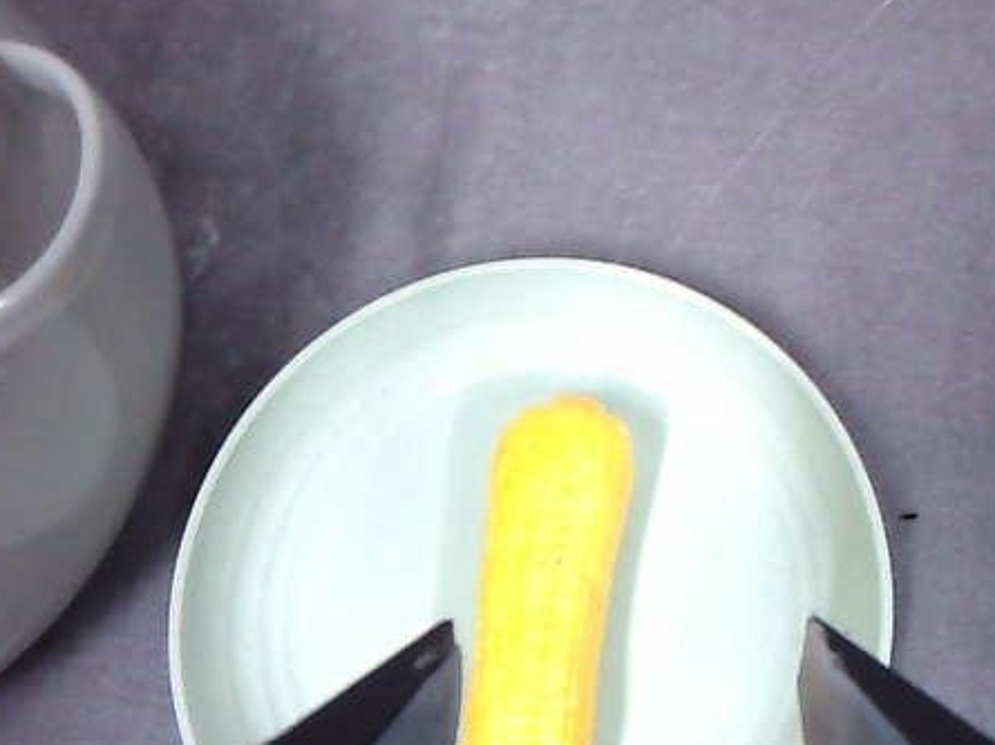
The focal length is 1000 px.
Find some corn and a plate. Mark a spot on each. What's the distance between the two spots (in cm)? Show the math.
Corn: at (562, 475), depth ≈ 26.9 cm
Plate: at (338, 515), depth ≈ 30.6 cm
Gap across the image ≈ 7.1 cm
Depth gap = 30.6 - 26.9 = 3.7 cm
Total distance = √(gap across the image² + depth gap²) = √(7.1² + 3.7²) = 8.0 cm
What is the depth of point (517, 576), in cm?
26.4
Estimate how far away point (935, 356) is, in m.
0.315
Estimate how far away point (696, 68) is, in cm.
34.8
